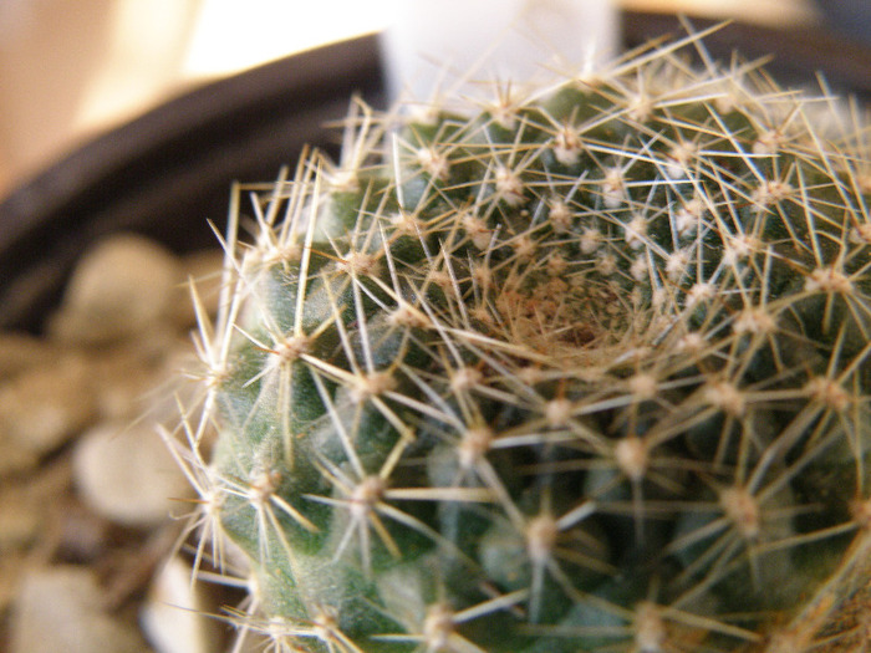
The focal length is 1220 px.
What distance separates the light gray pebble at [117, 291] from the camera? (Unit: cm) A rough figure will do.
9
